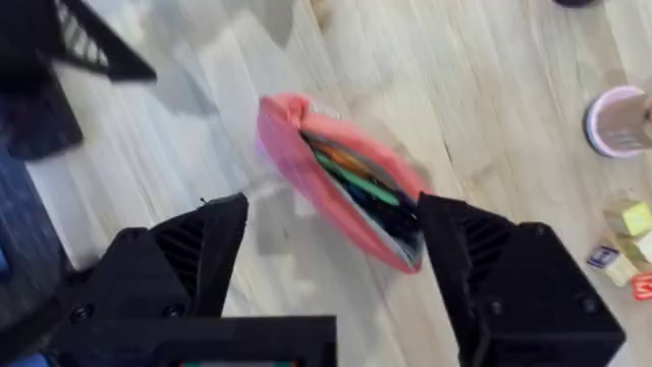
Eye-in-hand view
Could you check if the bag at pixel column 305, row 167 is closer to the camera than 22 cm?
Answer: no
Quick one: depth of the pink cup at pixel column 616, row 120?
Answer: 40.0 cm
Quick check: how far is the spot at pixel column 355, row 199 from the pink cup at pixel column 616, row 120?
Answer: 29.5 cm
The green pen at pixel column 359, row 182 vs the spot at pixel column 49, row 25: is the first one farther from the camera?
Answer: yes
